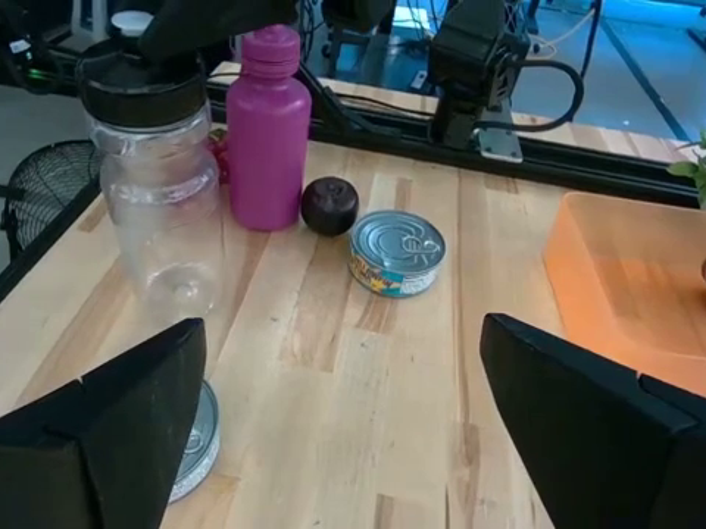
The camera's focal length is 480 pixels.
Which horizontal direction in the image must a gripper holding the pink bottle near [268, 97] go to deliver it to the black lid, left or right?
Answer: Left.
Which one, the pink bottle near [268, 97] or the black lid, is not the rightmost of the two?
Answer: The black lid.
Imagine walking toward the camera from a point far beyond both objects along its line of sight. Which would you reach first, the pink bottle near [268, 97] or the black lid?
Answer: The pink bottle.
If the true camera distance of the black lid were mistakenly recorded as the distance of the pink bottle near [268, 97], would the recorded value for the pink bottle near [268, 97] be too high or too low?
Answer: Too low.
